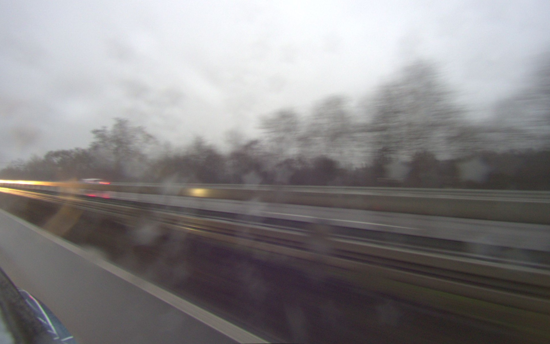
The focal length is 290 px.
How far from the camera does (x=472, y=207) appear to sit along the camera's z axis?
8.36 feet

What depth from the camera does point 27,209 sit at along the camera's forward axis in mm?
12476

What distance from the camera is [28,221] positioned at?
373 inches

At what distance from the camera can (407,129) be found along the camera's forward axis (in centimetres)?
1992

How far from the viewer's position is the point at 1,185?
22.4 m

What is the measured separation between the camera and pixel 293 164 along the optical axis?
25.3 meters

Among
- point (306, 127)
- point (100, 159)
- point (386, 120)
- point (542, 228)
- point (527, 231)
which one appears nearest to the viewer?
point (542, 228)

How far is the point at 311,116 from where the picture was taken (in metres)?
24.8

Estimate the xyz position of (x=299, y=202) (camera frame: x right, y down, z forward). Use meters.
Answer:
(0.38, 0.40, 3.77)

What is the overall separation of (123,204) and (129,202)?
63 centimetres

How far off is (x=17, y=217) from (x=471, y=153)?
22.5 m

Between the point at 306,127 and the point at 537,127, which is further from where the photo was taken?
the point at 306,127

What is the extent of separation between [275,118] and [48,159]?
76.9 meters

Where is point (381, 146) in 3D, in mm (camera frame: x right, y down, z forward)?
(7873, -1652, 20244)

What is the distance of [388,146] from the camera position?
789 inches

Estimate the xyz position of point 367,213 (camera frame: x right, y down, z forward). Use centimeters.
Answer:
(114, 48, 336)

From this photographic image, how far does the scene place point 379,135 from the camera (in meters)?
22.2

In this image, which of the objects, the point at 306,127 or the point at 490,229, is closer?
the point at 490,229

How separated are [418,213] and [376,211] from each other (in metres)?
0.40

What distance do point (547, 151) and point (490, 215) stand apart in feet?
58.0

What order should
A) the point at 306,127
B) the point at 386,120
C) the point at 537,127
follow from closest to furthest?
the point at 537,127, the point at 386,120, the point at 306,127

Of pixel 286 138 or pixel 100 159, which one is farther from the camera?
pixel 100 159

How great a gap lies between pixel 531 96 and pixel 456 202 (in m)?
17.5
